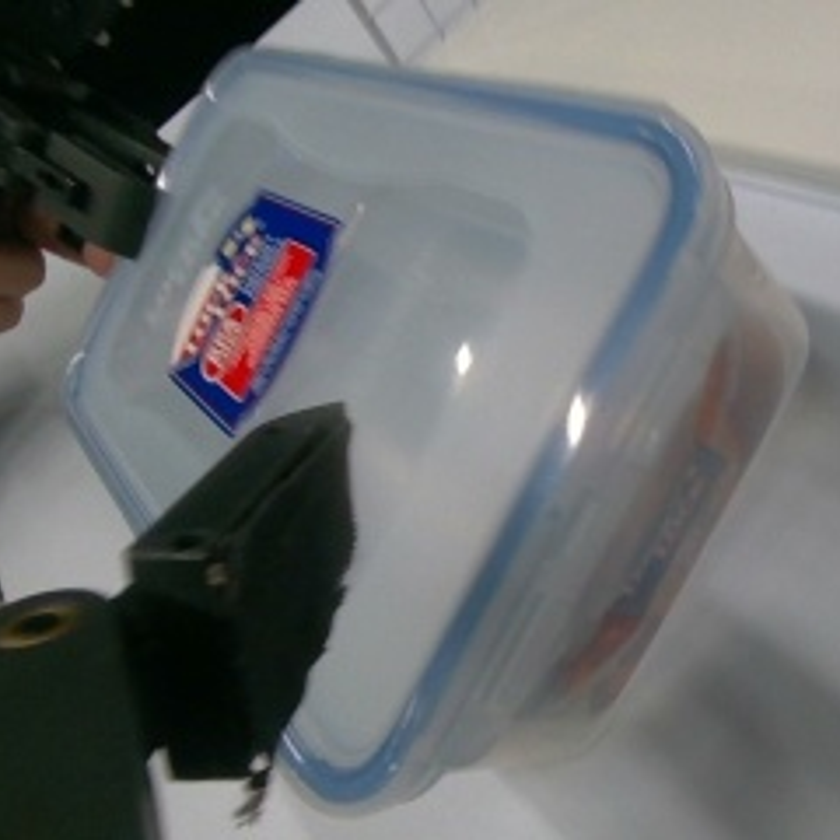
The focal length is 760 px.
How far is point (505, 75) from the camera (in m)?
0.324
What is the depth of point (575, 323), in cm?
13.8
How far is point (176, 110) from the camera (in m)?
0.565
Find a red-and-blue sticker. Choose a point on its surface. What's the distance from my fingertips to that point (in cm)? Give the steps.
Where the fingertips would meet: at (597, 464), depth ≈ 11.2 cm
Red-and-blue sticker: at (257, 288), depth ≈ 19.2 cm
Forward = object depth - fingertip depth = 19.2 - 11.2 = 8.0 cm
Right of the fingertips ≈ -8.0 cm
Down from the fingertips ≈ -4.0 cm
Straight-line distance = √(forward² + right² + down²) = √(8.0² + (-8.0)² + (-4.0)²) = 12.0 cm
